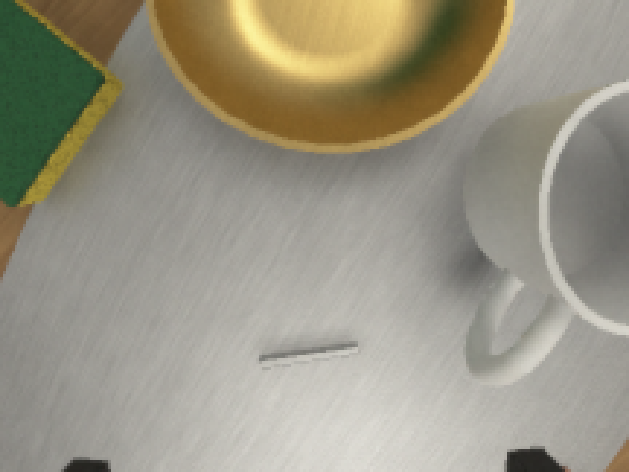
| the spot at pixel <269, 205> range from camera | 22.4 centimeters |
| distance from camera to the mug at <607, 217> | 22.1 centimeters |
| nearer of the spot at pixel <362, 304> and the spot at pixel <53, 53> | the spot at pixel <53, 53> |
